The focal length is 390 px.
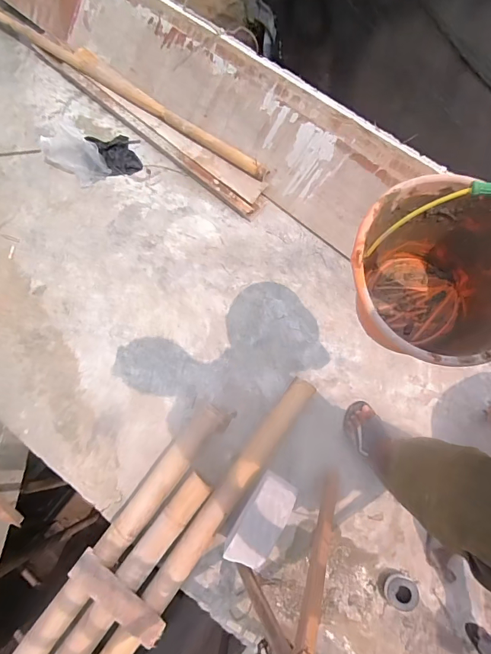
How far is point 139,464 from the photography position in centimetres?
126.8

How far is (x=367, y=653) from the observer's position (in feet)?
3.703

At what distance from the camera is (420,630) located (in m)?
1.137

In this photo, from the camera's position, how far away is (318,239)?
4.847 feet

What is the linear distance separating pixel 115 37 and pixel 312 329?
1477 mm

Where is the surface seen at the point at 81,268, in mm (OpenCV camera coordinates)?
(-609, -217, 1466)

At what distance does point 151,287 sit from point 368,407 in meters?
0.871

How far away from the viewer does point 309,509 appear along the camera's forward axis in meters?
1.234

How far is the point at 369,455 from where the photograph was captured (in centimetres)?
122.8

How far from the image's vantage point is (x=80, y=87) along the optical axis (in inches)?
67.06

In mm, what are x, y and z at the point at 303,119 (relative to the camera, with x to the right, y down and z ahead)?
(210, -747, 1421)

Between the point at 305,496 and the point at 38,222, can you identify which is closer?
the point at 305,496

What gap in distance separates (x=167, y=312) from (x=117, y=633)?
952 millimetres

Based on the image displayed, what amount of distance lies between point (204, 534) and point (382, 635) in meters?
0.588

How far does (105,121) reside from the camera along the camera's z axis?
165.8 centimetres

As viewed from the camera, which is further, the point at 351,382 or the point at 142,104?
the point at 142,104

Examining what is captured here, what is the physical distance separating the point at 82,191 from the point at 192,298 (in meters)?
0.630

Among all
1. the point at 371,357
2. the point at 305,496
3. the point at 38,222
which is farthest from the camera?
the point at 38,222

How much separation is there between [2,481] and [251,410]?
118.6cm

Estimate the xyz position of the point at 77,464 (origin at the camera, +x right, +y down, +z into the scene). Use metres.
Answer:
(-0.545, 0.445, 1.279)

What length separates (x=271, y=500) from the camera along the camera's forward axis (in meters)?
1.046

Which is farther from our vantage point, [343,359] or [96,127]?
[96,127]

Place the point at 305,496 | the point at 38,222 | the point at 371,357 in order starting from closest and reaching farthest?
1. the point at 305,496
2. the point at 371,357
3. the point at 38,222
